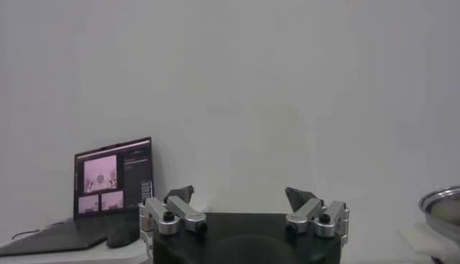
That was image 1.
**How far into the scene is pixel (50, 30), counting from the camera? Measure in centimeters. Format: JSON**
{"estimate_cm": 103.2}

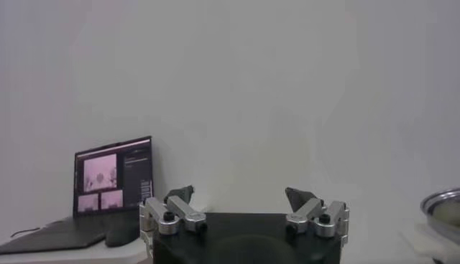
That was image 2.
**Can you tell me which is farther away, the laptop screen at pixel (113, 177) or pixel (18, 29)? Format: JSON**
{"estimate": "pixel (18, 29)"}

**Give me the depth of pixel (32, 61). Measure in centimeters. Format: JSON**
{"estimate_cm": 106.3}

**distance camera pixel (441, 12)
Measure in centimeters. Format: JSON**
{"estimate_cm": 59.8}

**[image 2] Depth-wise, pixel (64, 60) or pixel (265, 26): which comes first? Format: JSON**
{"estimate": "pixel (265, 26)"}

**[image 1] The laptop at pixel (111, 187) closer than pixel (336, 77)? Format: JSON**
{"estimate": false}

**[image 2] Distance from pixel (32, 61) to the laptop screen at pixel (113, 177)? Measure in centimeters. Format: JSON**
{"estimate_cm": 72.3}

